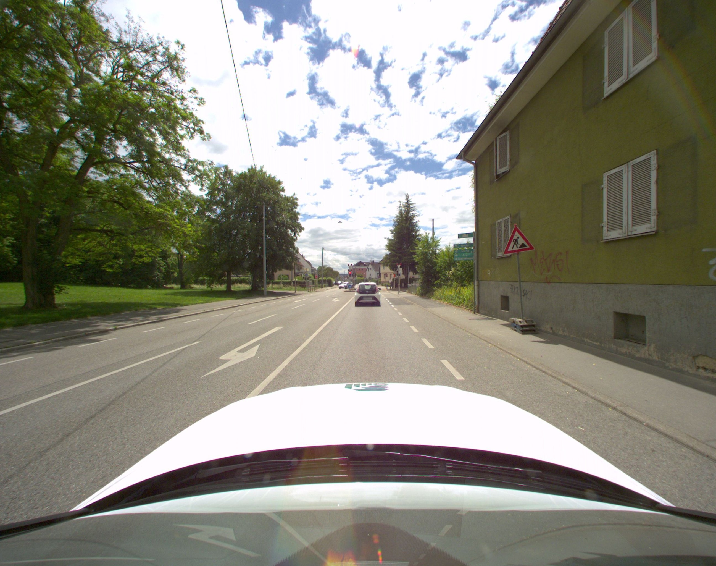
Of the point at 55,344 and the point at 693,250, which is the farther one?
the point at 55,344

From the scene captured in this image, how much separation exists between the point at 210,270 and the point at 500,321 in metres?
34.3

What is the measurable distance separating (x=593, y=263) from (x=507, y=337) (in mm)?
2463

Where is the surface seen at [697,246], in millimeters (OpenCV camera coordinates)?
(4775, -499, 3823)

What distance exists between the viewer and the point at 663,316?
14.1 ft

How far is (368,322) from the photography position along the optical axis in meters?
9.94

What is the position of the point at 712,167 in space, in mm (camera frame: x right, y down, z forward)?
(4772, -1534, 3661)

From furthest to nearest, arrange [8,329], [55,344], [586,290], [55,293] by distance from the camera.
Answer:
[55,293], [8,329], [55,344], [586,290]

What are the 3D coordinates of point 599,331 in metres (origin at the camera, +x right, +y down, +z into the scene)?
(4.84, 1.01, 5.49)

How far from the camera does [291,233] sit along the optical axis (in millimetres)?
38976

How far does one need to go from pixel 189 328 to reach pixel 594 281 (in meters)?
11.8

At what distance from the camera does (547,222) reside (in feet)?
23.1

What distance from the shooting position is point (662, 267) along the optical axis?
4.30 metres

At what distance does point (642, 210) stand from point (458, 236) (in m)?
6.98

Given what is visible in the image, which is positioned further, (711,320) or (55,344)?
(55,344)

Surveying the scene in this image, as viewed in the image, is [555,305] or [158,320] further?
[158,320]

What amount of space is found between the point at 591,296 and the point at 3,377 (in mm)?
11247

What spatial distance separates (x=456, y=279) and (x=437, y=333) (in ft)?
39.4

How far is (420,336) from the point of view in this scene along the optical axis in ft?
24.0

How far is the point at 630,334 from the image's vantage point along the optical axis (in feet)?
16.8

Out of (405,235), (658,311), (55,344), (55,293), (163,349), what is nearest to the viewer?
(658,311)

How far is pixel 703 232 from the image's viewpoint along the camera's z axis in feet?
12.3

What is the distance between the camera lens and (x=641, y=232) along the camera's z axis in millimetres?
4677
